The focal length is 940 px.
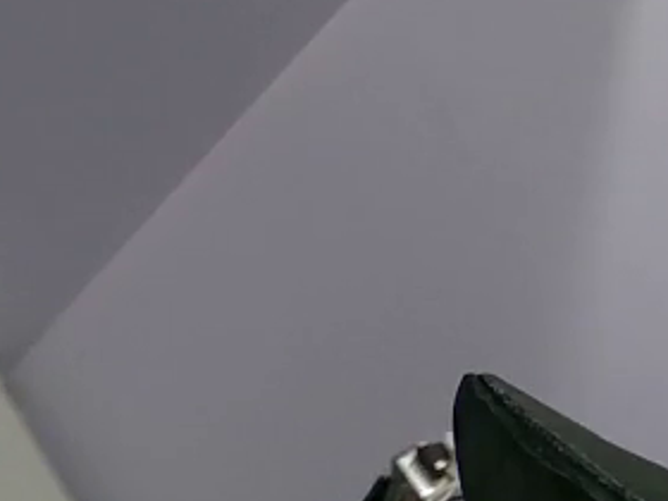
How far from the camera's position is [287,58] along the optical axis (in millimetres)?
1128

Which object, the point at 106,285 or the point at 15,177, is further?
the point at 106,285

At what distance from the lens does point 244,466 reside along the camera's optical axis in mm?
1019

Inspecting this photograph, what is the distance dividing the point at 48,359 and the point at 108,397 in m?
0.112

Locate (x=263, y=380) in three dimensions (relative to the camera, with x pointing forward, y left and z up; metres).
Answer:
(1.041, 0.080, -0.145)

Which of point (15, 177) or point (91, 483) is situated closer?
point (15, 177)

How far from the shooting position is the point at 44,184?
1014mm

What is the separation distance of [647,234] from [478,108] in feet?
0.740

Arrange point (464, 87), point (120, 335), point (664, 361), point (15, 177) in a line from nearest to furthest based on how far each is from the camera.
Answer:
point (664, 361)
point (15, 177)
point (464, 87)
point (120, 335)

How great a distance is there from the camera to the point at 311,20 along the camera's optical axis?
1.107 metres

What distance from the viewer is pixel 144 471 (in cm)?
106.5

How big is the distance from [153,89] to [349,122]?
229 millimetres

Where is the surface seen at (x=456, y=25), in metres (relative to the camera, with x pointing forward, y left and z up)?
(1.074, -0.134, 0.252)

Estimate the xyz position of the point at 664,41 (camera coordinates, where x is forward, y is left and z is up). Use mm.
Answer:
(979, -326, 208)

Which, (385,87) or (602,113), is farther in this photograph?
(385,87)

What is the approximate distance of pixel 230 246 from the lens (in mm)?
1109

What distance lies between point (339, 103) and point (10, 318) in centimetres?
48.1

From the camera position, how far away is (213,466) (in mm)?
1033

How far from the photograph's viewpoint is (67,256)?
43.91 inches

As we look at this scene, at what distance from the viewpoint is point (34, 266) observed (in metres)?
1.092

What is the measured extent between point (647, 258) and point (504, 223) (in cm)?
14.2

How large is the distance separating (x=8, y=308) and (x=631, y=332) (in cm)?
70.4

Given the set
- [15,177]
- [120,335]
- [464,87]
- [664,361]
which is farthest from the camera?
[120,335]
